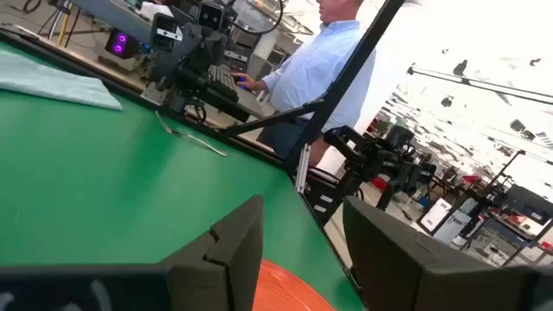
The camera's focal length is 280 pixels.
Between the surface at column 460, row 25 and the surface at column 536, row 13, the nearer to the camera turns out to be the surface at column 536, row 13.
From the lens, the surface at column 82, row 35 is about 2.71 metres away.
Of the surface at column 479, row 104 and the surface at column 244, row 261, the shallower in depth is the surface at column 244, row 261.
